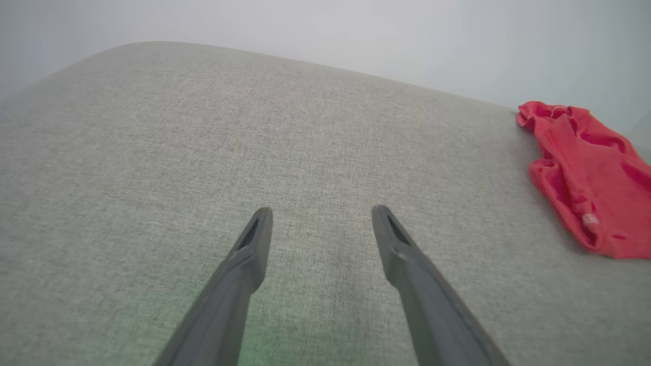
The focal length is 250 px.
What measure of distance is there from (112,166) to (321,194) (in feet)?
0.45

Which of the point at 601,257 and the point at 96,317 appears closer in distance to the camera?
the point at 96,317

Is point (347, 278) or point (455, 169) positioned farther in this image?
point (455, 169)

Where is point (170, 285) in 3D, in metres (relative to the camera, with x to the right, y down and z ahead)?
(-0.072, 0.051, 0.116)

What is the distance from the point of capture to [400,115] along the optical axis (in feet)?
0.83

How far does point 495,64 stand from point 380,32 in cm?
23.3

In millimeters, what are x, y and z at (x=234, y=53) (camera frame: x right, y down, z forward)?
(-118, -162, 326)

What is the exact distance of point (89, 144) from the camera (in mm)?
170

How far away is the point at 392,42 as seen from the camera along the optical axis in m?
0.46

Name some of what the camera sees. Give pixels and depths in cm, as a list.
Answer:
- plain pale wall (356,30): 44.6 cm

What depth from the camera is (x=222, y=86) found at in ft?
0.82

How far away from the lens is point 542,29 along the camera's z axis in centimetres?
42.2

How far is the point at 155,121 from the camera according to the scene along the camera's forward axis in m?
0.20

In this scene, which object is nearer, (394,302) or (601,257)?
(394,302)

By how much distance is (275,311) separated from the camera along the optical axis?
0.381 ft

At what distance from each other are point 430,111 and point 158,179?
0.26 m

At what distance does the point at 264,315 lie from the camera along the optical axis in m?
0.12

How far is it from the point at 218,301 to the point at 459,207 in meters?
0.16
